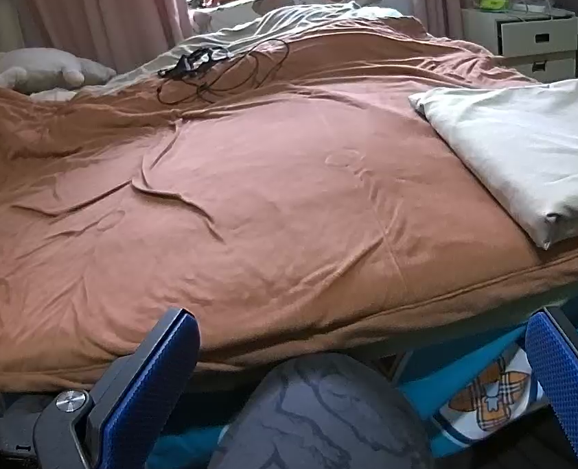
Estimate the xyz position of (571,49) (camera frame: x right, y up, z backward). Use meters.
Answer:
(1.254, 0.833, -1.469)

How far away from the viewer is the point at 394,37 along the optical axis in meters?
1.12

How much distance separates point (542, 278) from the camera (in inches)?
16.03

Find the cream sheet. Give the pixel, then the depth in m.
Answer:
(568,148), 0.446 m

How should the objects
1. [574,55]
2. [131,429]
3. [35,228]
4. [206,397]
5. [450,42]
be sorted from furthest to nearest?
[574,55] → [450,42] → [35,228] → [206,397] → [131,429]

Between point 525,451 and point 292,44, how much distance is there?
3.878 feet

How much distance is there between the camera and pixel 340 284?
44.2cm

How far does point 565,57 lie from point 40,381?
214.7 centimetres

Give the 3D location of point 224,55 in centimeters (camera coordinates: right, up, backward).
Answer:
(-21.4, 54.4, -122.6)

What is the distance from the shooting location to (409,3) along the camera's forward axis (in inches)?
72.50

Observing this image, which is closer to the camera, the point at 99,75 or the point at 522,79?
the point at 522,79

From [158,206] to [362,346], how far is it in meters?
0.43

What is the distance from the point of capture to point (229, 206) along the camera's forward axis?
2.050 feet

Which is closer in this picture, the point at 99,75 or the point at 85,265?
the point at 85,265

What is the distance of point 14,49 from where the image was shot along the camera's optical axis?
1.77 metres

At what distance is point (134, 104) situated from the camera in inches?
47.24

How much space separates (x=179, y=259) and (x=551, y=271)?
1.491 ft

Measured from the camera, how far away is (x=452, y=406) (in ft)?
1.71
